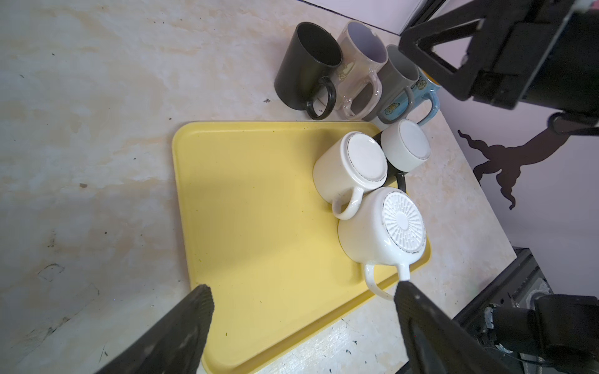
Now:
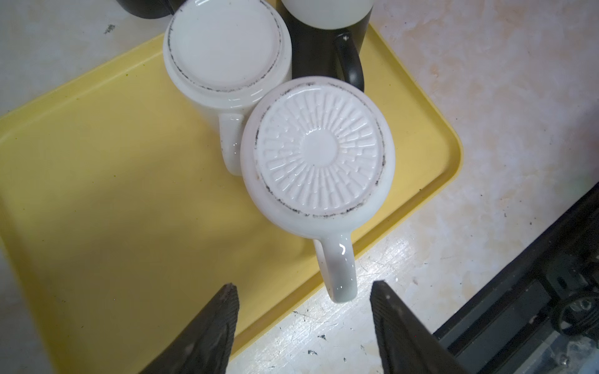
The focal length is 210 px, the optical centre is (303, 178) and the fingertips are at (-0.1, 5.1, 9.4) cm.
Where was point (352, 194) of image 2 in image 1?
[414, 246]
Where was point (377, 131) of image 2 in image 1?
[422, 223]
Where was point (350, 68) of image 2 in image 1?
[402, 189]
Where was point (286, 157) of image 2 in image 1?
[391, 219]
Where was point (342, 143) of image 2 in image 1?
[410, 222]
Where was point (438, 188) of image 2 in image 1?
[418, 267]
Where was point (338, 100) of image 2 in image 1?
[409, 204]
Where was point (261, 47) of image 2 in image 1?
[378, 167]
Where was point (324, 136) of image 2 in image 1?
[404, 216]
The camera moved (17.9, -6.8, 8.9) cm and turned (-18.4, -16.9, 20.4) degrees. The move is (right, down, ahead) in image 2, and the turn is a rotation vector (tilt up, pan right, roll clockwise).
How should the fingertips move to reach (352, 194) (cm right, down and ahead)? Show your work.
In image 1: (414, 246)
Lens distortion: small
With the camera's turn undone = (414, 246) rotated by (18.4, 16.9, -20.4) degrees = (515, 121)
Disparity in x = 515 − 352 = 163 px
Pixels from centre = 515 − 303 = 212 px
Depth = (focal length × move right − pixels from centre × move ahead) / disparity = (210 × 17.9 − 212 × 8.9) / 163 = (3759 − 1886.8) / 163 = 1872.2 / 163 = 11.5 cm
Right of the camera = (x − centre x) × depth / focal length = (352 − 303) × 11.5 / 210 = 2.7 cm
Down from the camera = (y − centre y) × depth / focal length = (194 − 178) × 11.5 / 210 = 0.9 cm
From the fingertips = (right, down, depth) − fingertips = (2.7, 0.9, 11.5) − (-0.1, 5.1, 9.4) = (2.8, -4.2, 2.1) cm
Between the fingers? no
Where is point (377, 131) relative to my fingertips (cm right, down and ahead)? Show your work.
In image 1: (422, 223)
Lens distortion: small
With the camera's turn undone = (422, 223) rotated by (18.4, 16.9, -20.4) degrees = (524, 88)
Disparity in x = 524 − 377 = 147 px
Pixels from centre = 524 − 303 = 221 px
Depth = (focal length × move right − pixels from centre × move ahead) / disparity = (210 × 17.9 − 221 × 8.9) / 147 = (3759 − 1966.9) / 147 = 1792.1 / 147 = 12.2 cm
Right of the camera ≈ 4.4 cm
Down from the camera ≈ -2.5 cm
From the fingertips = (right, down, depth) − fingertips = (4.4, -2.5, 12.2) − (-0.1, 5.1, 9.4) = (4.5, -7.6, 2.8) cm
Between the fingers? no
